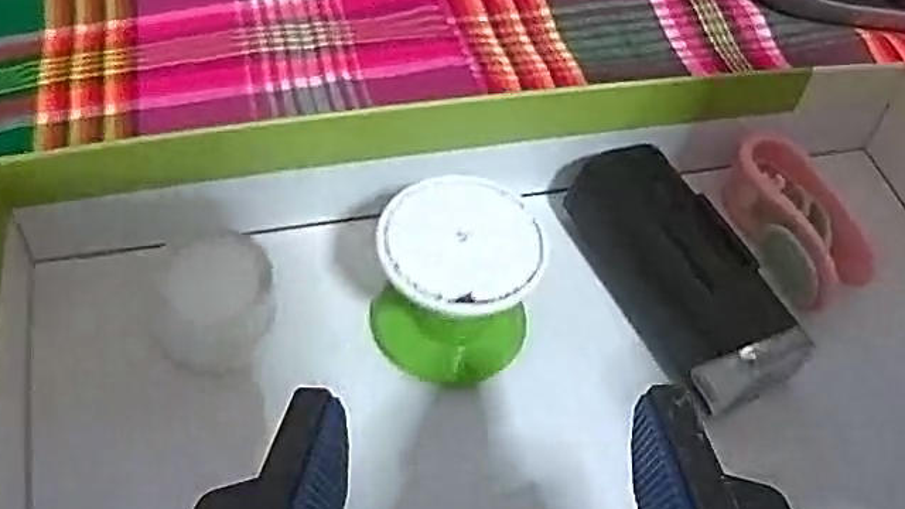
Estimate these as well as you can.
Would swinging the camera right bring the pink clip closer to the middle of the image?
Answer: Yes.
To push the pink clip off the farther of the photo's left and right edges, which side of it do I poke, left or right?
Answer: Right.
